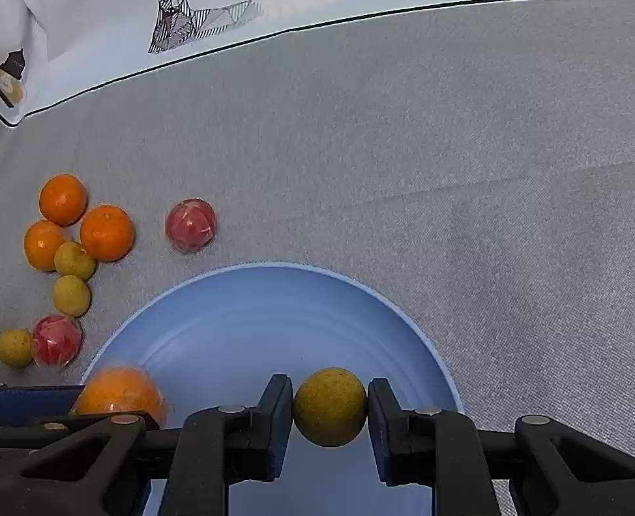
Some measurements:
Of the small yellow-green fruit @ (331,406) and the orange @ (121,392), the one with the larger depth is the orange.
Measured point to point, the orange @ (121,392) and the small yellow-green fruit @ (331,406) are 9.8 centimetres apart.
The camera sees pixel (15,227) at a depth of 36.5 centimetres.
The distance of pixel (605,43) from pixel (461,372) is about 29.4 centimetres.
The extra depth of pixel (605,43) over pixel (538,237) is 6.8 centimetres.
